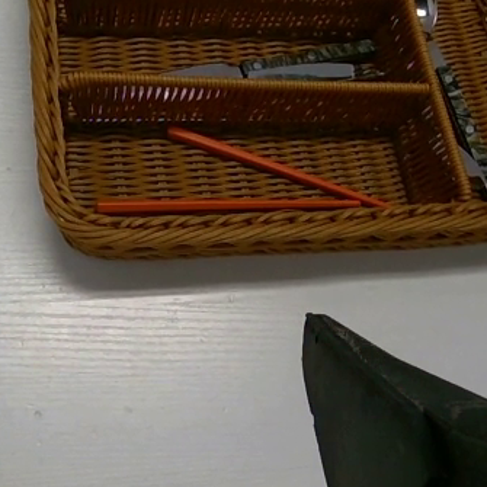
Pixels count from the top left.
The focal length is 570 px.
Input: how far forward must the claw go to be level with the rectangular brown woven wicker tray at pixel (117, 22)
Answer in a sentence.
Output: That'd be 317 mm.
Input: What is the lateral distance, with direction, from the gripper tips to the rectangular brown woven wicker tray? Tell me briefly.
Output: 30 mm to the left, approximately.
